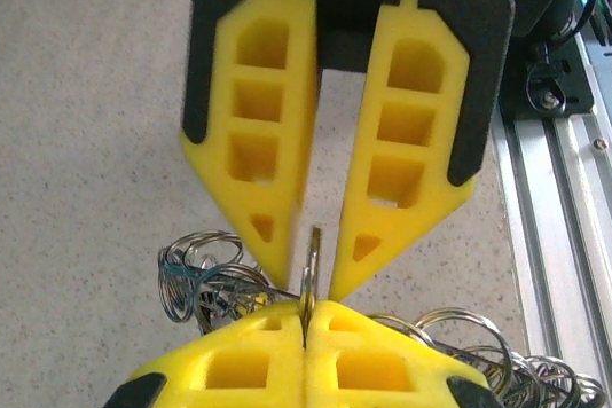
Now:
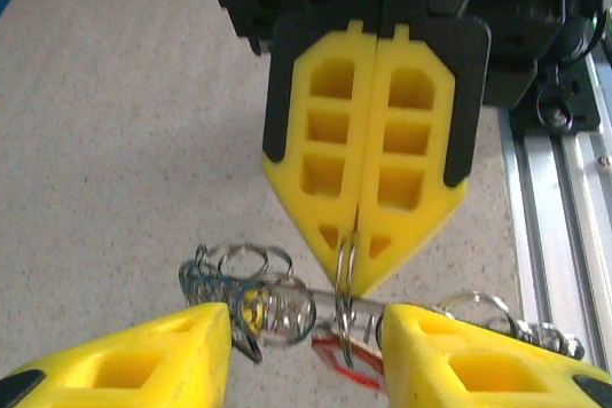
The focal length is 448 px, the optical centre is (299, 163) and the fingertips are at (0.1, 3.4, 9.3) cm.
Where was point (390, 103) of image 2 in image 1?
[389, 82]
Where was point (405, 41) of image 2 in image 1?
[412, 10]
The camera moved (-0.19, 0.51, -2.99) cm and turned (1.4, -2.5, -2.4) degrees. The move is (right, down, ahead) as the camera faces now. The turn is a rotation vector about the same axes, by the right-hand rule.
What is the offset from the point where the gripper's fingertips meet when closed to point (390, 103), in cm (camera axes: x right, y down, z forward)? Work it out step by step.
Match in image 1: (389, 82)
Lens distortion: small
Corrected for the turn = (389, 82) rotated by (-1.4, 2.5, 2.4) degrees = (412, 97)
Disparity in x = 412 − 390 = 22 px
Pixels from centre = 412 − 299 = 113 px
Depth = (focal length × move right − pixels from centre × move ahead) ÷ disparity = (448 × (-0.19) − 113 × (-2.99)) ÷ 22 = (-85.12 − (-337.87)) ÷ 22 = 252.75 ÷ 22 = 11.5 cm
Right of the camera = (x − centre x) × depth ÷ focal length = (390 − 299) × 11.5 ÷ 448 = 2.3 cm
Down from the camera = (y − centre y) × depth ÷ focal length = (103 − 163) × 11.5 ÷ 448 = -1.5 cm
Offset = (right, down, depth) − fingertips = (2.3, -1.5, 11.5) − (0.1, 3.4, 9.3) = (2.2, -4.9, 2.2) cm
Would closing now pinch that exact spot? no
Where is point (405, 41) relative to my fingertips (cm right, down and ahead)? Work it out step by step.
Match in image 1: (412, 10)
Lens distortion: small
Corrected for the turn = (412, 10) rotated by (-1.4, 2.5, 2.4) degrees = (438, 26)
Disparity in x = 438 − 405 = 33 px
Pixels from centre = 438 − 299 = 139 px
Depth = (focal length × move right − pixels from centre × move ahead) ÷ disparity = (448 × (-0.19) − 139 × (-2.99)) ÷ 33 = (-85.12 − (-415.61)) ÷ 33 = 330.49 ÷ 33 = 10.0 cm
Right of the camera = (x − centre x) × depth ÷ focal length = (405 − 299) × 10.0 ÷ 448 = 2.4 cm
Down from the camera = (y − centre y) × depth ÷ focal length = (41 − 163) × 10.0 ÷ 448 = -2.7 cm
Offset = (right, down, depth) − fingertips = (2.4, -2.7, 10.0) − (0.1, 3.4, 9.3) = (2.3, -6.1, 0.7) cm
Would closing now pinch that exact spot? no
